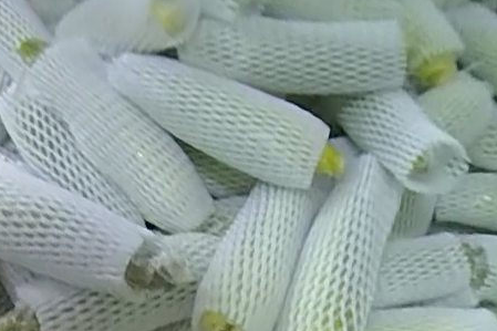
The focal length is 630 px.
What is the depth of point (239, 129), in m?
0.537
